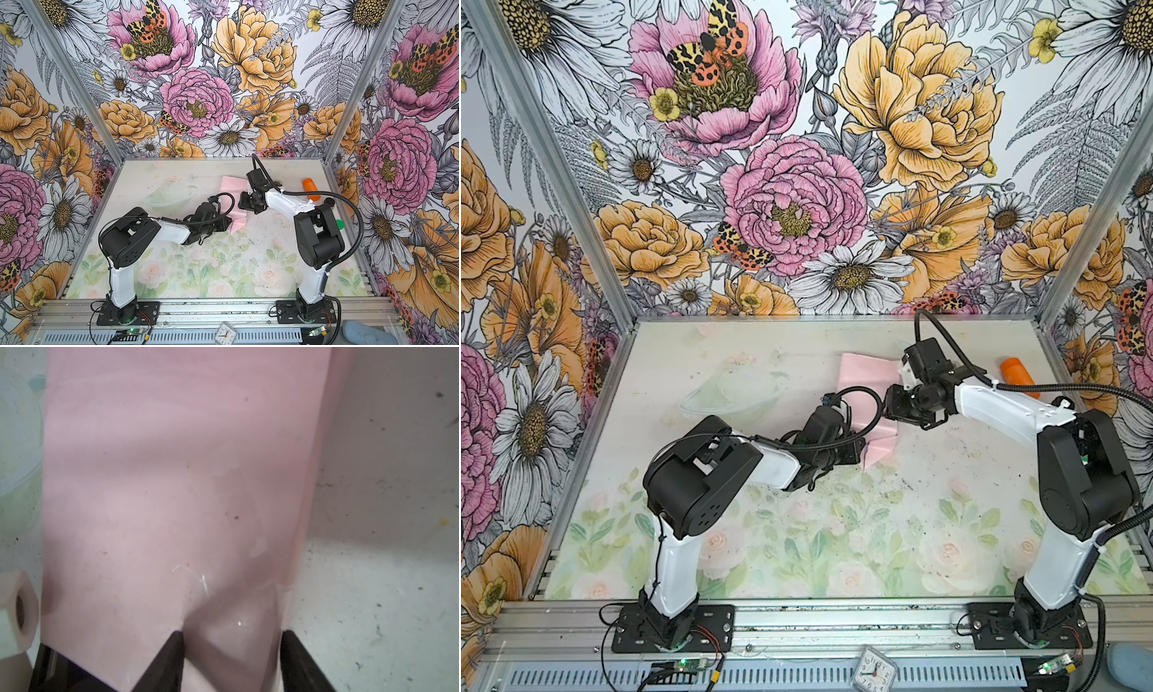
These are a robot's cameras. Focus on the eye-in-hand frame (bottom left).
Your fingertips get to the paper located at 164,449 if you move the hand 2.6 cm left, 7.2 cm up and 2.6 cm forward.
